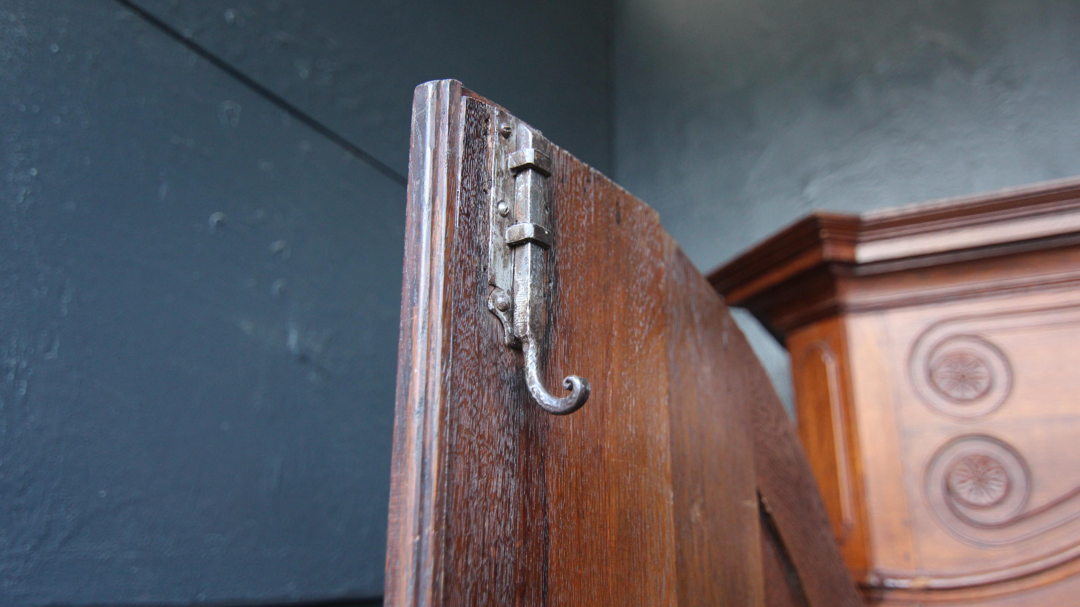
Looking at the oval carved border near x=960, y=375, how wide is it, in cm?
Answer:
roughly 8.4 centimeters
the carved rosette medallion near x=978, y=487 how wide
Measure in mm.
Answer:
Best guess: 99 millimeters.
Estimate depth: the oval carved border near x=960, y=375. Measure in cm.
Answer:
It's about 99.3 centimeters away.
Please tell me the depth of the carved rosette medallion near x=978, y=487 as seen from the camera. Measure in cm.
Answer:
96.1 centimeters.
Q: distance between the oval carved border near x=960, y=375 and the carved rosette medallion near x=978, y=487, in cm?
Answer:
10.9 centimeters
